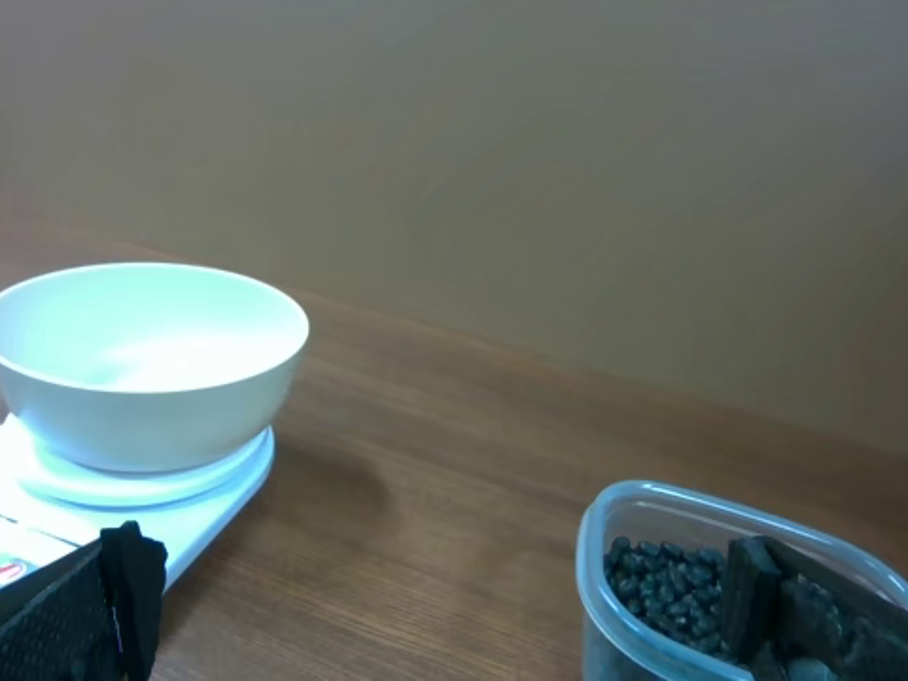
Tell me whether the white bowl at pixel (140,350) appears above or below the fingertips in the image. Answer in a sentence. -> In the image, the white bowl at pixel (140,350) is above the fingertips.
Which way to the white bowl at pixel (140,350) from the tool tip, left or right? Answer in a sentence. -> I'm going with left.
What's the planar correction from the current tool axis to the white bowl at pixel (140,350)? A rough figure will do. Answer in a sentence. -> Move 20 cm left and 10 cm down.
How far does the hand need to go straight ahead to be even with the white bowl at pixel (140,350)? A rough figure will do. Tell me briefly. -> The white bowl at pixel (140,350): 29 cm.
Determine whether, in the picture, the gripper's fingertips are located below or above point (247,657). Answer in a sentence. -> The gripper's fingertips appear above point (247,657) in the picture.
